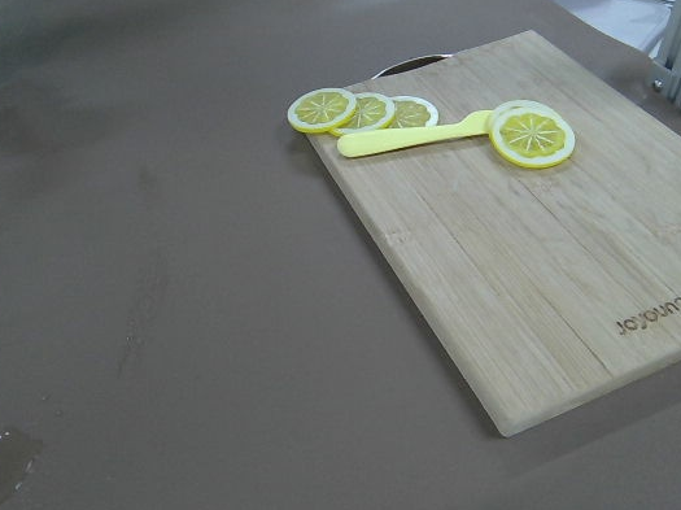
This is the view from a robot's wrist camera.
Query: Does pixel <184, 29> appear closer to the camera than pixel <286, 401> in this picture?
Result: no
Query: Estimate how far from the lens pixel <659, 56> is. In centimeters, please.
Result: 48.8 centimeters
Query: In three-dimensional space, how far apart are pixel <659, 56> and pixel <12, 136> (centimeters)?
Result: 56.1 centimeters
